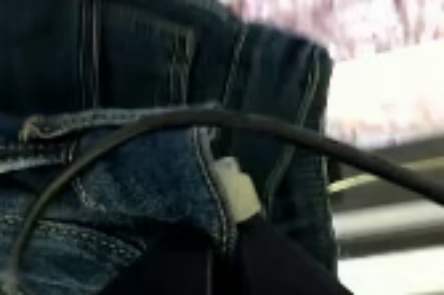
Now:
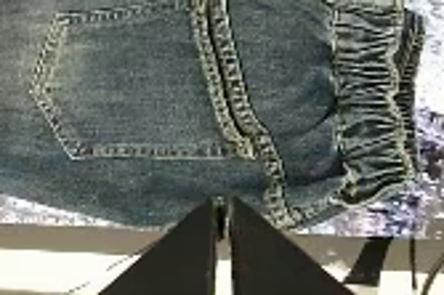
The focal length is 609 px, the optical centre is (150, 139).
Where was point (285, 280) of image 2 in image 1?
on the gripper
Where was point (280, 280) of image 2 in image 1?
on the gripper
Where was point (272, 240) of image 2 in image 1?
on the gripper
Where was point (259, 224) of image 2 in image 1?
on the gripper
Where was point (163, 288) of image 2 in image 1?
on the gripper
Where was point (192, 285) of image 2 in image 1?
on the gripper
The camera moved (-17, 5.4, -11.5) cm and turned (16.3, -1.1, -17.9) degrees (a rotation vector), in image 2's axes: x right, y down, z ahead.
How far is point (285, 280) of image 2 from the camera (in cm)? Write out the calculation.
Same point in image 1: it moves with the camera, so can't triangulate
Depth by eye: about 11.3 cm
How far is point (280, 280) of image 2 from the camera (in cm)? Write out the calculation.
Same point in image 1: it moves with the camera, so can't triangulate
Depth by eye: about 11.3 cm
